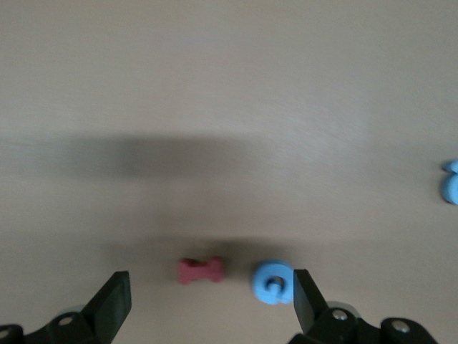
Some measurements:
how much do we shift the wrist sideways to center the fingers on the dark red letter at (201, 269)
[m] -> left by 0.010 m
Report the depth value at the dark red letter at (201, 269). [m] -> 0.203 m
